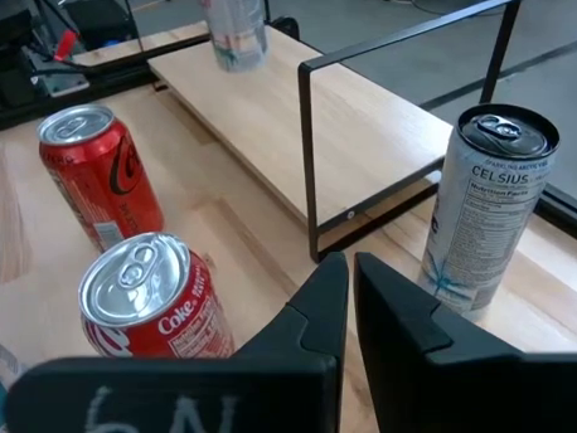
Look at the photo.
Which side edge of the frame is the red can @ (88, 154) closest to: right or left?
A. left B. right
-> A
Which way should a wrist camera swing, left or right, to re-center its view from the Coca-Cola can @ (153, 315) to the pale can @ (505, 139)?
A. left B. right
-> B
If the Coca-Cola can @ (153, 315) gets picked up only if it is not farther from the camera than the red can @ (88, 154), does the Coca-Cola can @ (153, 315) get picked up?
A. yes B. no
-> A
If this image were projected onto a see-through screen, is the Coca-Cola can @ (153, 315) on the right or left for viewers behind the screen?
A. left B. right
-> B
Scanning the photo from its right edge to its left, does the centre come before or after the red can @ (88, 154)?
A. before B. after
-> A
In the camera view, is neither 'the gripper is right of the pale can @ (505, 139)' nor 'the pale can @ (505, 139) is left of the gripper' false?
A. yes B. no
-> B
